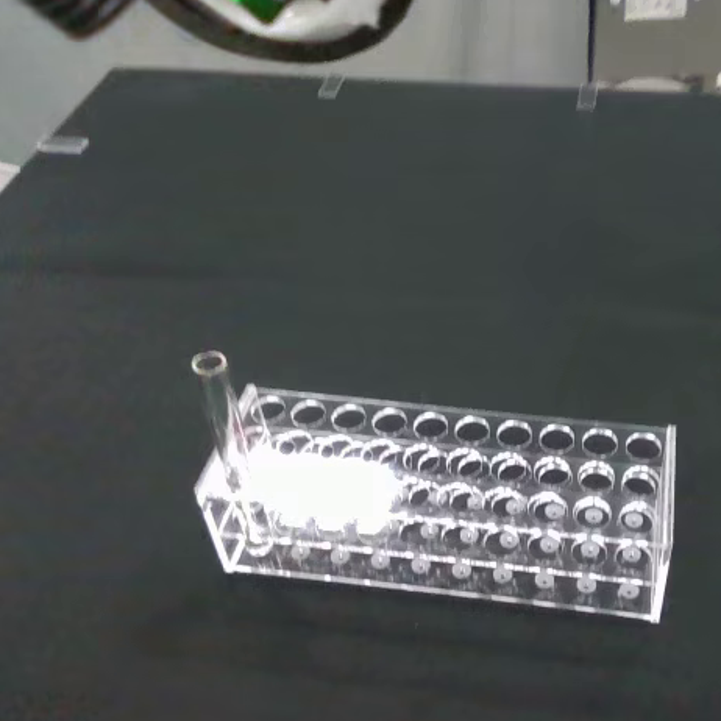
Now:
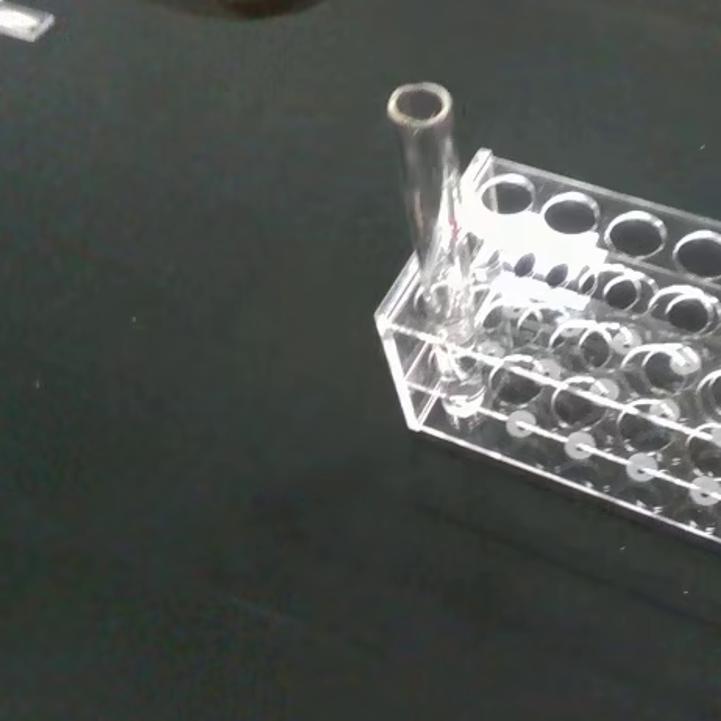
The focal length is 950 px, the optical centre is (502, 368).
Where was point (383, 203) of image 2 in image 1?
[187, 433]
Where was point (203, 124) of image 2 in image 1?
[46, 403]
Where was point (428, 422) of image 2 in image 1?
[240, 561]
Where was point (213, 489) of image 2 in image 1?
[94, 636]
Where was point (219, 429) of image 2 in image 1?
[92, 598]
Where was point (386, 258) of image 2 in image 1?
[194, 468]
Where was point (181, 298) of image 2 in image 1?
[50, 520]
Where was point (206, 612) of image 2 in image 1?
[104, 711]
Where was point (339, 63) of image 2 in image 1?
[141, 348]
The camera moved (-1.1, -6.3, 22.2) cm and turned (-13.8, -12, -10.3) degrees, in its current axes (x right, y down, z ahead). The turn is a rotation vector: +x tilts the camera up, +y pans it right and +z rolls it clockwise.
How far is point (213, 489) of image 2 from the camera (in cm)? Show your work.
Match in image 1: (94, 636)
Lens distortion: small
With the camera's turn undone = (94, 636) rotated by (13.8, 12, 10.3) degrees = (304, 339)
Disparity in y = 339 - 489 = -150 px
Pixels from centre = 339 - 368 = -29 px
Depth = (focal length * move down - pixels from centre * move ahead) / disparity = (950 * (-6.3) - (-29) * 22.2) / (-150) = (-5985 - (-643.8)) / (-150) = -5341.2 / (-150) = 35.6 cm
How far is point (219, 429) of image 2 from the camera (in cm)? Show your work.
Match in image 1: (92, 598)
Lens distortion: small
With the camera's turn undone = (92, 598) rotated by (13.8, 12, 10.3) degrees = (305, 305)
Disparity in y = 305 - 429 = -124 px
Pixels from centre = 305 - 368 = -63 px
Depth = (focal length * move down - pixels from centre * move ahead) / disparity = (950 * (-6.3) - (-63) * 22.2) / (-124) = (-5985 - (-1398.6)) / (-124) = -4586.4 / (-124) = 37.0 cm
